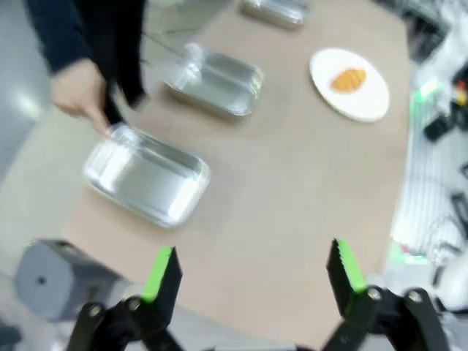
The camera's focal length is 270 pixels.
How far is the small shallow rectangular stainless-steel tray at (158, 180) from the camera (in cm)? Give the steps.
Physical span ≈ 12.6 cm
Edges: (128, 207), (163, 142)
Span in the image = √((163 − 128)² + (207 − 142)²) = 74 px
Depth = focal length × physical span / span in the image = 270 × 12.6 / 74 = 46.0 cm
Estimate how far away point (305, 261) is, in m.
0.449
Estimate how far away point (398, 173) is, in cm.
53.7
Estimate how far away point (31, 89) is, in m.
1.501
